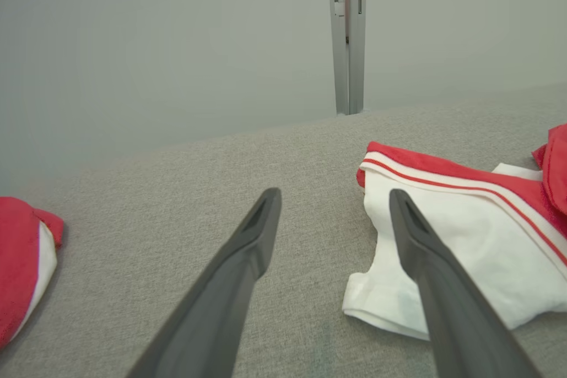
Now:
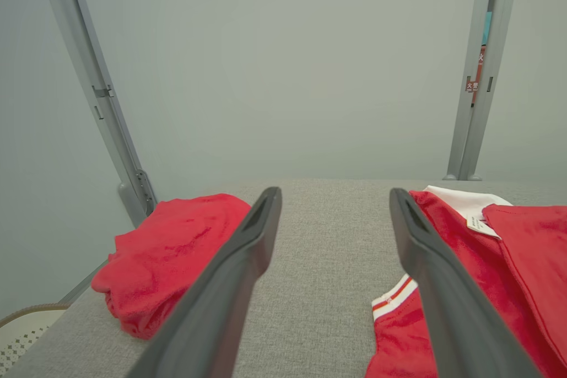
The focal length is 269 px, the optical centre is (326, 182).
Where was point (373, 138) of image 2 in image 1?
[248, 84]
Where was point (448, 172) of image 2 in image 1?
[338, 109]
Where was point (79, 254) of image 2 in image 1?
out of view
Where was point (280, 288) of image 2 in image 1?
[77, 314]
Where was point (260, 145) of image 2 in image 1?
[107, 117]
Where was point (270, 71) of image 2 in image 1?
[85, 15]
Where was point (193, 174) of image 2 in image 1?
[29, 173]
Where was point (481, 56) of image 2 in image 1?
out of view
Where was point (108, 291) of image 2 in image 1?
out of view
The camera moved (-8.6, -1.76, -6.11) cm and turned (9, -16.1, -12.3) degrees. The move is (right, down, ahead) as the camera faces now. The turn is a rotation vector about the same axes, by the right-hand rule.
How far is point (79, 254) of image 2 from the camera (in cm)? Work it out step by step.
Same point in image 1: out of view, so can't triangulate
Depth ≈ 62.8 cm
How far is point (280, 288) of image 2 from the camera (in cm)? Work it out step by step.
Same point in image 1: (77, 314)
Lens distortion: too large to triangulate
Depth ≈ 25.7 cm
